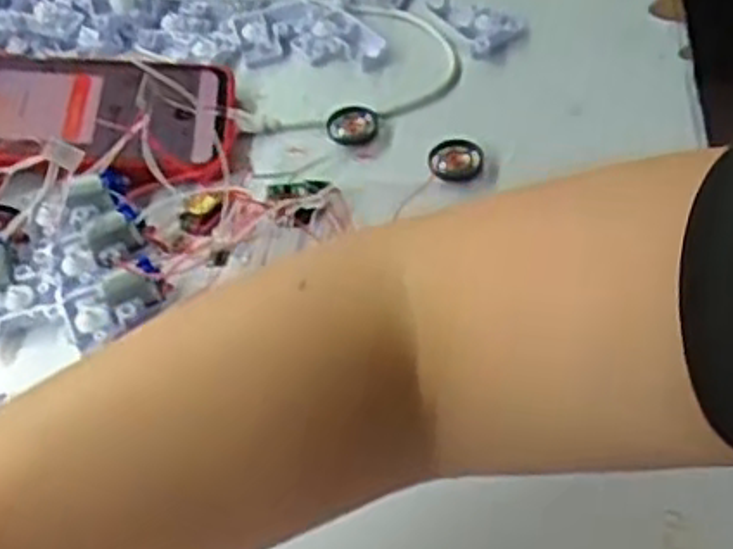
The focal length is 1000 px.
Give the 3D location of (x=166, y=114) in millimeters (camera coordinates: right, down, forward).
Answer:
(-97, -78, 484)

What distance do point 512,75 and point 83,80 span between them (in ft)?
0.73

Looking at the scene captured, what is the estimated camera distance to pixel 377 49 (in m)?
0.54

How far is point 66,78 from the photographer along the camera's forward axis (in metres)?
0.51

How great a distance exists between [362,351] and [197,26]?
357 mm

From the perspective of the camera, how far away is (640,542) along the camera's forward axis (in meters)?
0.35

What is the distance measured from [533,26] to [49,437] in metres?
0.38

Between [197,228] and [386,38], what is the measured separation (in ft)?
0.53

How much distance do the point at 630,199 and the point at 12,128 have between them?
33.3cm

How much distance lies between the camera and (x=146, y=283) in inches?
17.04

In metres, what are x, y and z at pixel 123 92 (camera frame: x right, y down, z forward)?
(-0.123, -0.092, 0.501)

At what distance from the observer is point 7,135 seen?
481mm

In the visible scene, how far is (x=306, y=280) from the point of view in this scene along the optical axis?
0.900ft

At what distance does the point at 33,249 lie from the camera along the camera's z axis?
18.29 inches

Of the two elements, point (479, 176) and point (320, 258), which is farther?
point (479, 176)

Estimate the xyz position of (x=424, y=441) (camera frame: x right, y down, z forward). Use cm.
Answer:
(1.6, 4.7, 28.2)

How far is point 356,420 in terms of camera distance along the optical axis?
26.5 cm

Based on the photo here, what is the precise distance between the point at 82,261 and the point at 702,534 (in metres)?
0.28

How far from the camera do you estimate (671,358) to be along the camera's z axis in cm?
24.7
